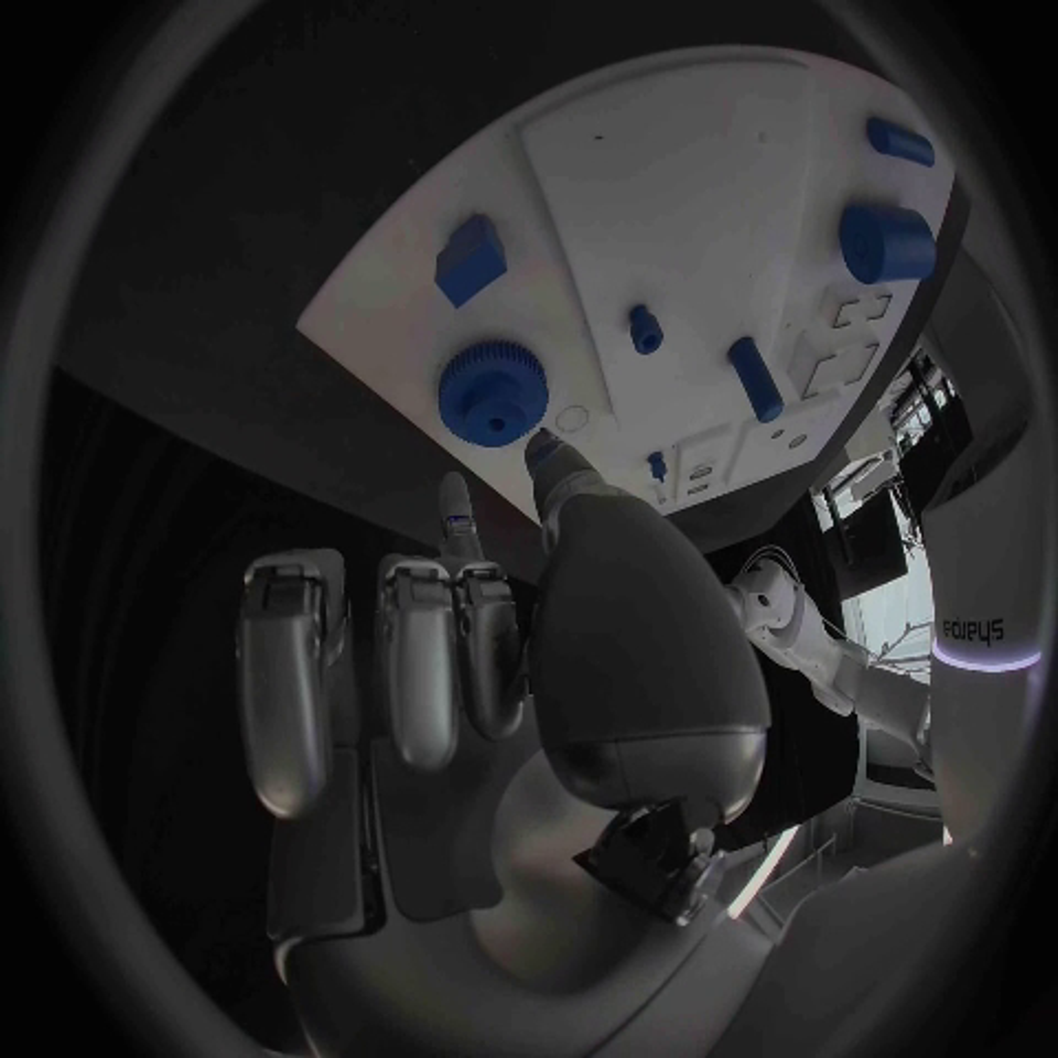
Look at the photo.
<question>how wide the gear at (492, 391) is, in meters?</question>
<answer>Close to 0.057 meters.</answer>
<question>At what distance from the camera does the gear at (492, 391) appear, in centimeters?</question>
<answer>It's roughly 13.9 centimeters from the lens.</answer>
